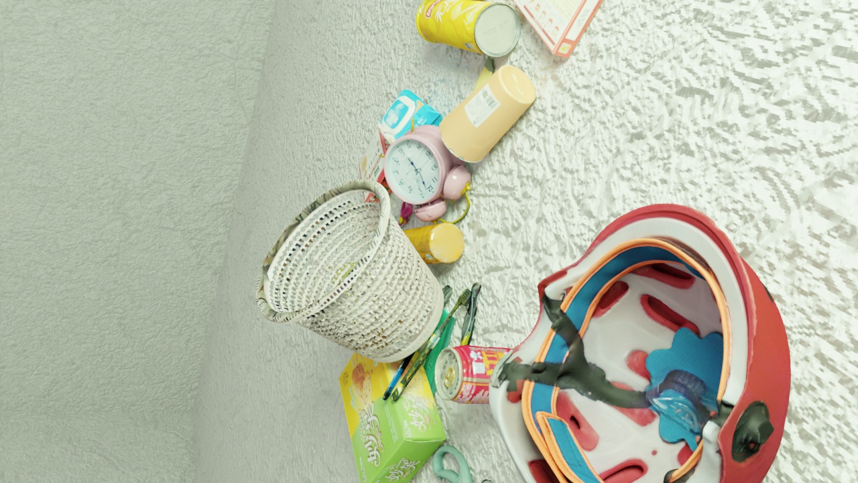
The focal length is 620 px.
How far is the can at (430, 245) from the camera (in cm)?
93.2
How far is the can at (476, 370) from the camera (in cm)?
71.8
